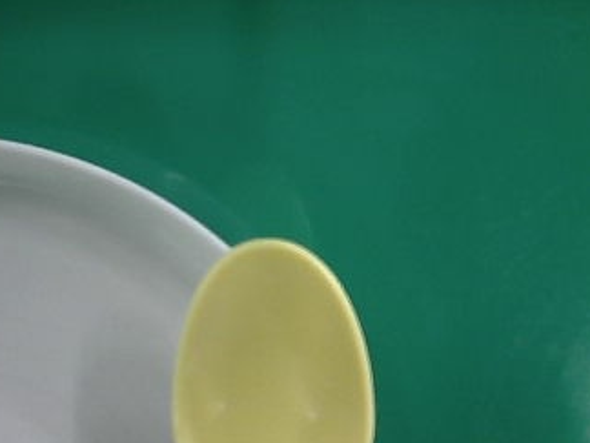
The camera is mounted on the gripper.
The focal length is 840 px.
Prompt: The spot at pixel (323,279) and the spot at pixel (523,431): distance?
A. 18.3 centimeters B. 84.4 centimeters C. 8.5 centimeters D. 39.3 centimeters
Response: C

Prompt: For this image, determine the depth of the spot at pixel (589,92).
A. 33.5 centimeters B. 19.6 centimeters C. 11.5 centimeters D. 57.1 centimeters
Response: B

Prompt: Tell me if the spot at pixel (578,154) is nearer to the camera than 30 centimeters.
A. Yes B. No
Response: A

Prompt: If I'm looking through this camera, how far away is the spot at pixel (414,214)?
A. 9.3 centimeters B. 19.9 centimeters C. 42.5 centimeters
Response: B

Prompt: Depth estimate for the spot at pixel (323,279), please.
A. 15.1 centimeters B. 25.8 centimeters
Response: A

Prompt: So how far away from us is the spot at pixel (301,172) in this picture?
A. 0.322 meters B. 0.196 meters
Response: B

